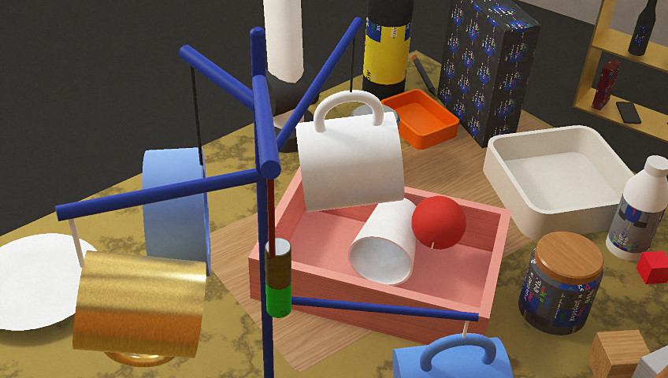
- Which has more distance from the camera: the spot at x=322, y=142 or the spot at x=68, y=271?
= spot at x=68, y=271
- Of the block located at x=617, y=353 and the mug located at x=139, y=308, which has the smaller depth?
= mug
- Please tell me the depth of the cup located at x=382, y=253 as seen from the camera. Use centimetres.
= 106.1
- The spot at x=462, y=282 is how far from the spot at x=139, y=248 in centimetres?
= 44.4
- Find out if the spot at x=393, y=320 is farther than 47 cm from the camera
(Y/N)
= Y
